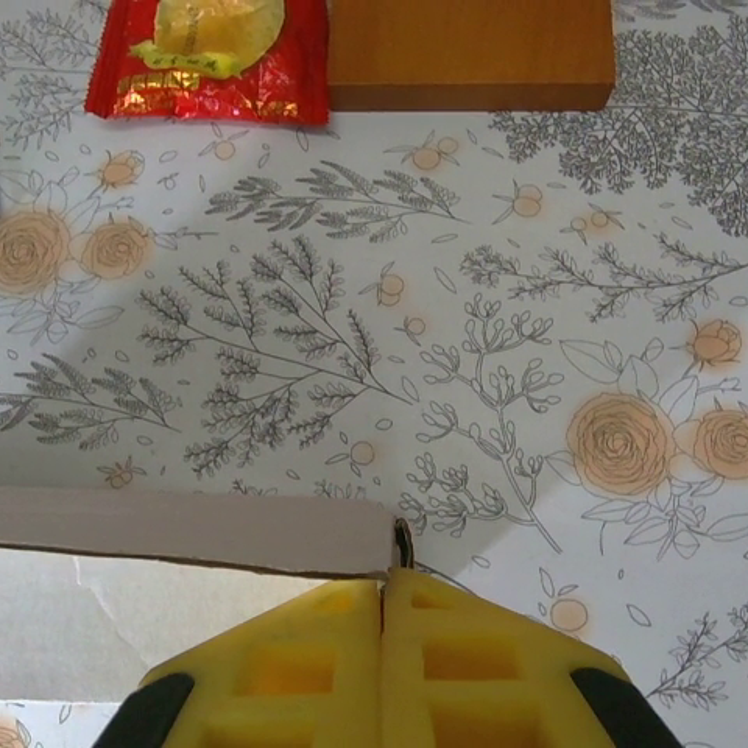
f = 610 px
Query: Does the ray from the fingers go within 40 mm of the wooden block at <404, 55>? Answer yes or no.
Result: No
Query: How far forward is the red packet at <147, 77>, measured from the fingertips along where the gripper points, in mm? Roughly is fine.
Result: ~226 mm
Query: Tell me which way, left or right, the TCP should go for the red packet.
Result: Left
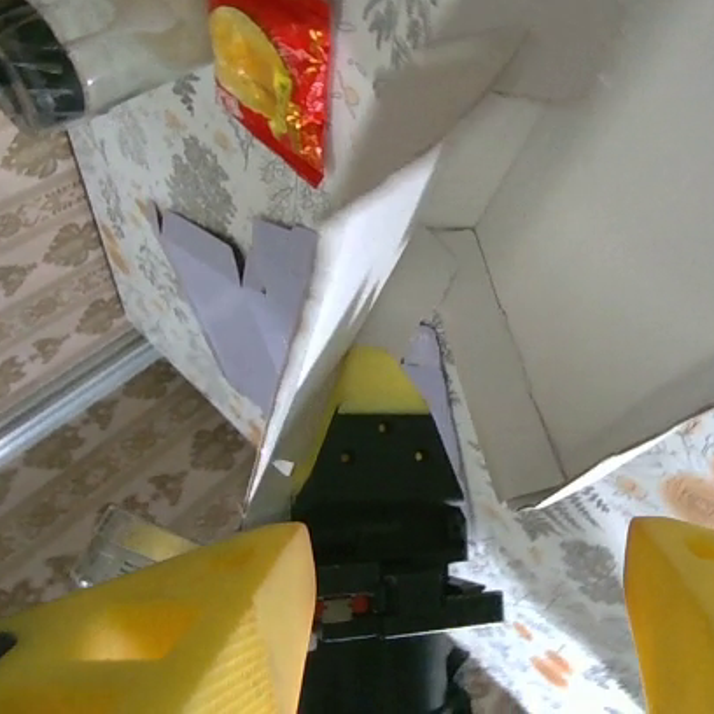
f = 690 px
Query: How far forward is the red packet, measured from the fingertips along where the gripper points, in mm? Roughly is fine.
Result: ~268 mm
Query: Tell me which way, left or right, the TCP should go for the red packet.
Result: Left
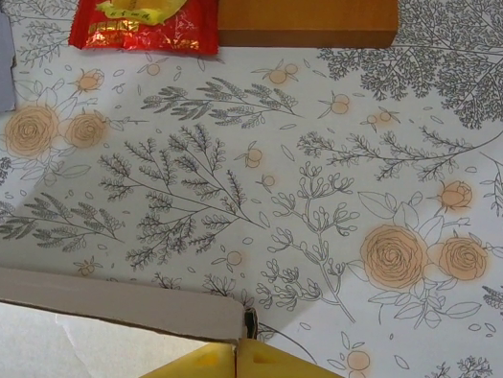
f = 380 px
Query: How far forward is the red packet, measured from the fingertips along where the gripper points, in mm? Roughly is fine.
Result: ~219 mm
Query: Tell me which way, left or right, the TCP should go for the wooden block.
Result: Right
